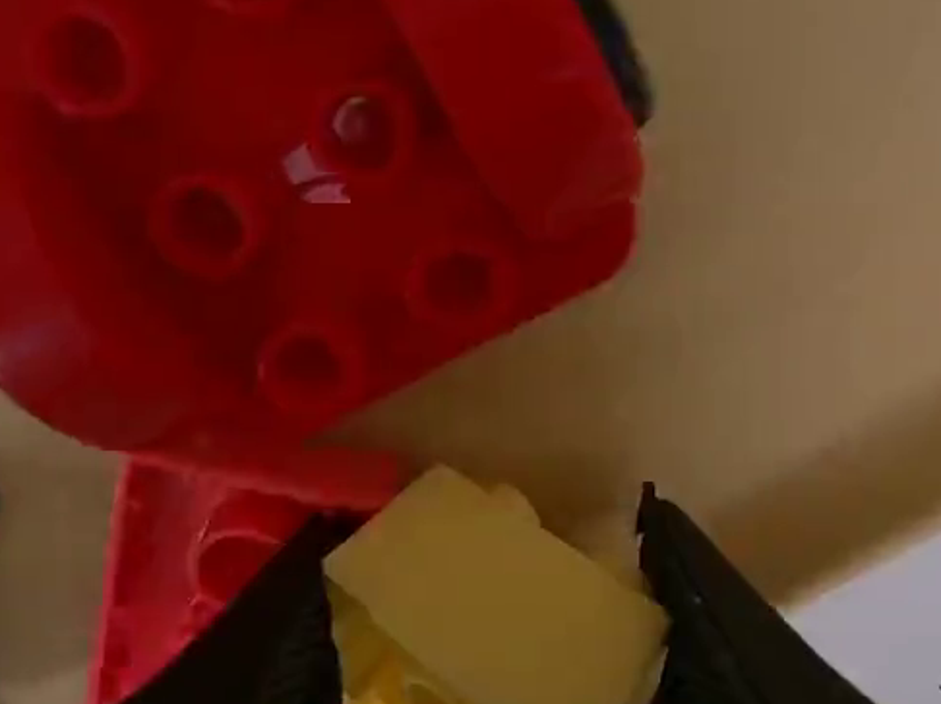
The separation between the fingertips and the yellow block located at 504,602 measures 2 cm.
